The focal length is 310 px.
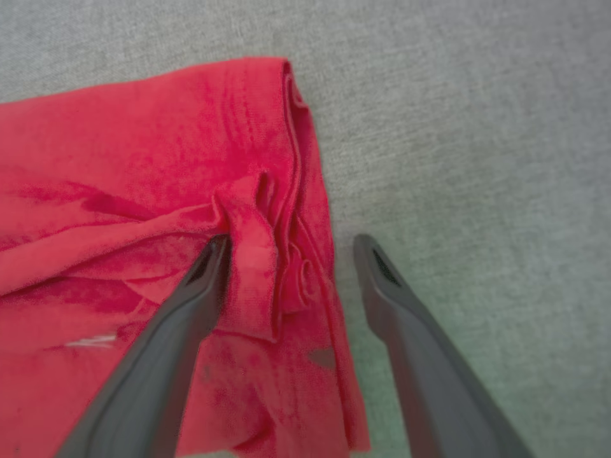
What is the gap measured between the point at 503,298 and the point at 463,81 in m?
0.069

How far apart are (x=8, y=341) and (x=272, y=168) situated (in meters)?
0.108

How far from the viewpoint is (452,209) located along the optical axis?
0.325 feet

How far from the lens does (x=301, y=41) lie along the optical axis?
0.108 m

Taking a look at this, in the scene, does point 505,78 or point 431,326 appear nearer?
point 431,326

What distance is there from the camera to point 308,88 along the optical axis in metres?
0.106

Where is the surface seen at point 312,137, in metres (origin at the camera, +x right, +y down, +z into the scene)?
(0.002, -0.030, 0.101)

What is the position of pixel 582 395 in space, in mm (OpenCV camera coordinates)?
(80, 48, 92)

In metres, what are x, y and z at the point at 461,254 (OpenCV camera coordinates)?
(0.048, 0.008, 0.098)

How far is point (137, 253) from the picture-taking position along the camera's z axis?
0.098 meters

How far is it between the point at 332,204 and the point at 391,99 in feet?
0.129

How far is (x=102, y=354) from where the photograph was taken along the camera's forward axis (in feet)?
0.330

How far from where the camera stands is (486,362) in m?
0.095

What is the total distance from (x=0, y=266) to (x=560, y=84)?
0.190 meters

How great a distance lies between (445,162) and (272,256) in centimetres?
6.1

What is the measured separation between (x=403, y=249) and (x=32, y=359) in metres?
0.134

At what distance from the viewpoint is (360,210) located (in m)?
0.102

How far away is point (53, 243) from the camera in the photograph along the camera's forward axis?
0.313ft

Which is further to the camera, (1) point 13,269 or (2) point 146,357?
(1) point 13,269

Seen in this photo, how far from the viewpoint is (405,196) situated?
0.101m
